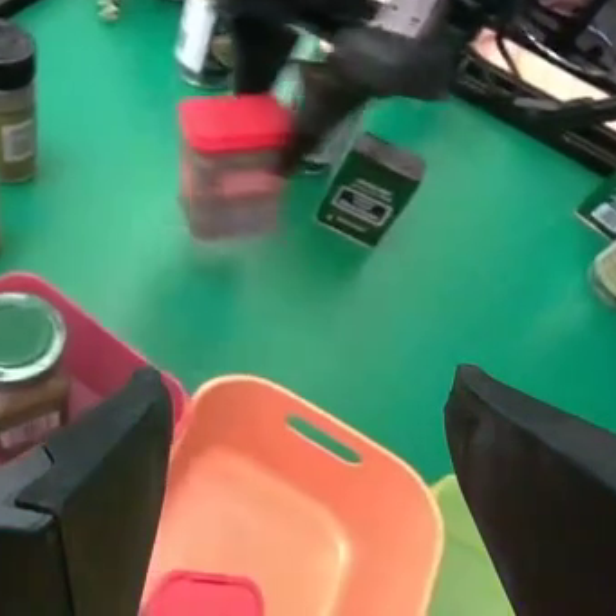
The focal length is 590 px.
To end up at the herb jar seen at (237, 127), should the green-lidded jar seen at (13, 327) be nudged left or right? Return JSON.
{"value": "right"}
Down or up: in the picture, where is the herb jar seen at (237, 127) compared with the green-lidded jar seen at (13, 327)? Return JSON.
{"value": "up"}
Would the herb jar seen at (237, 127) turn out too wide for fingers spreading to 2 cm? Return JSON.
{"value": true}
